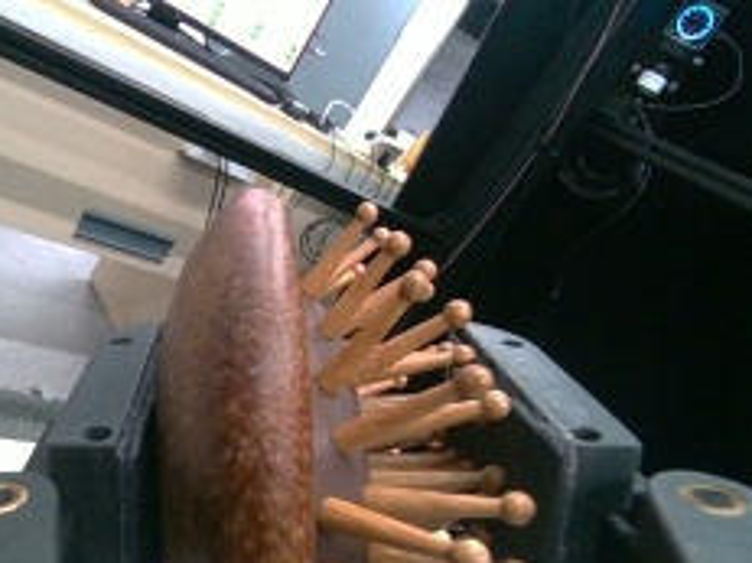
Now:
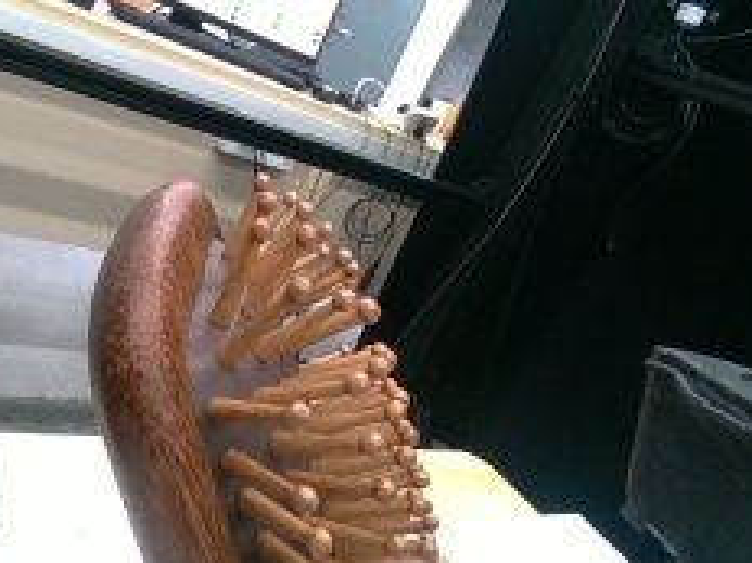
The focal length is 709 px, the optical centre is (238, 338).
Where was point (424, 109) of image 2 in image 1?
[390, 138]
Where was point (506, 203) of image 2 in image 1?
[460, 241]
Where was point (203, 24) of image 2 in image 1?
[180, 24]
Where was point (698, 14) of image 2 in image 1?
[658, 83]
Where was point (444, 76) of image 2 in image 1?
[410, 108]
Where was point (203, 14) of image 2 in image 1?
[181, 14]
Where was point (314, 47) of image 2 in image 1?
[288, 63]
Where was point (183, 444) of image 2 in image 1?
moved
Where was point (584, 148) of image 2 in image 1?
[540, 196]
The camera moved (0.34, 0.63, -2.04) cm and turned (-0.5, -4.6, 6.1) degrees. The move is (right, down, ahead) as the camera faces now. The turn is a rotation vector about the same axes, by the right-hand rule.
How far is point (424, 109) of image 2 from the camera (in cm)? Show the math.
In image 1: (390, 138)
Lens distortion: small
With the camera's turn undone = (390, 138) rotated by (0.5, 4.6, -6.1) degrees = (428, 109)
Disparity in x = 428 - 424 = 4 px, too small to triangulate
Estimated depth ~ 164.9 cm
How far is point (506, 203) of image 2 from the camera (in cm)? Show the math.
In image 1: (460, 241)
Lens distortion: small
With the camera's turn undone = (460, 241) rotated by (0.5, 4.6, -6.1) degrees = (512, 205)
Disparity in x = 512 - 506 = 6 px, too small to triangulate
Estimated depth ~ 128.7 cm
